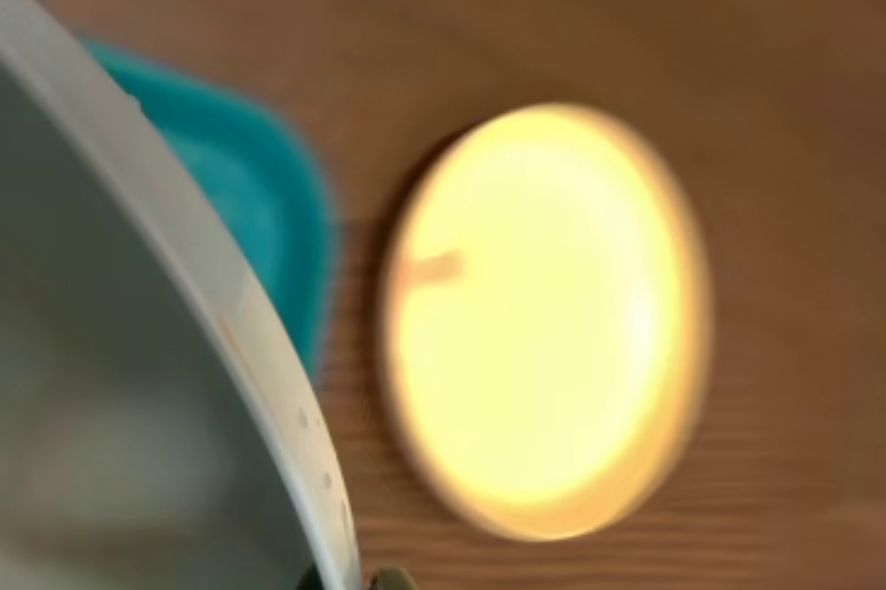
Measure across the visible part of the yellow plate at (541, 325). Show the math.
True span ≈ 19.0 cm
Opposite edges: (543, 105), (543, 540)
Span in pixels = 540 − 105 = 435 px
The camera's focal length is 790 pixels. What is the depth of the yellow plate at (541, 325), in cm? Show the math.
Depth = focal length × true span / span in pixels = 790 × 19.0 / 435 = 34.5 cm
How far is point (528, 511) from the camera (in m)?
0.345
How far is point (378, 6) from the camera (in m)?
0.314
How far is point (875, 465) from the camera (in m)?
0.527
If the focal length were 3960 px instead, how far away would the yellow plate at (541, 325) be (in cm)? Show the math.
Depth = focal length × true span / span in pixels = 3960 × 19.0 / 435 = 173.0 cm
